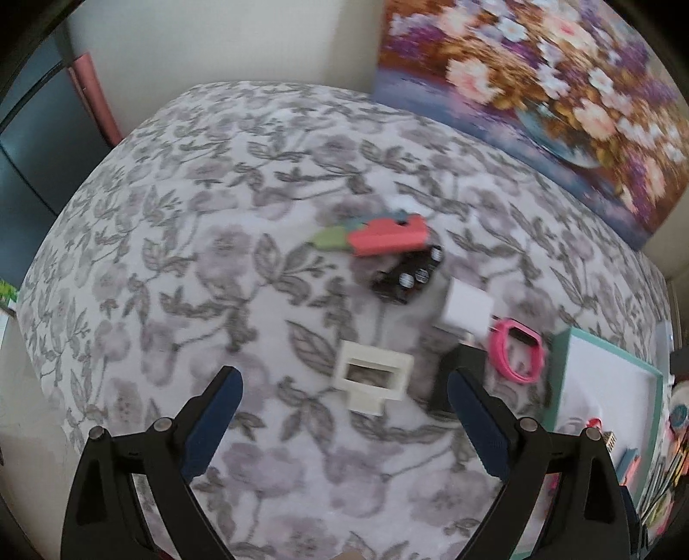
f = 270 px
[request] Check if the floral-covered desk located at 215,259 is closer to camera than the pink watch located at 517,351. True or false?
[reply] false
[request] Check if the coral block located at 388,237 is closer to camera than point 364,414. True or false?
[reply] false
[request] Check if point 481,429 is closer to camera than point 129,297. True or false?
[reply] true
[request] Find the depth of point 330,172. Round it.
[reply] roughly 28 centimetres
[request] Please tell me the depth of point 398,204 as seen from the camera. Round it.
[reply] roughly 25 centimetres
[request] Need depth of point 323,221 from the camera. Round it.
[reply] roughly 25 centimetres
